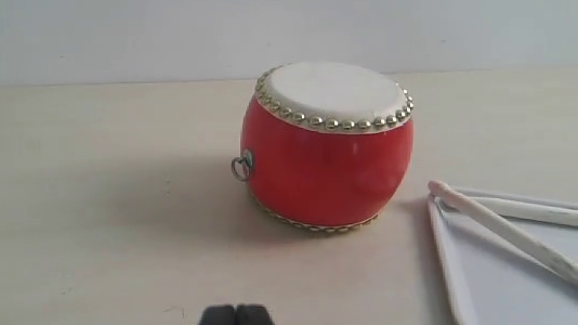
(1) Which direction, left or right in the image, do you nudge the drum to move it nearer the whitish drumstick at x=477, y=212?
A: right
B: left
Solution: A
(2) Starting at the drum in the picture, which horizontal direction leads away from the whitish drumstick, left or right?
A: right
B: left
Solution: B
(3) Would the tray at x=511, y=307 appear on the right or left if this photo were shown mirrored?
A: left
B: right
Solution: A
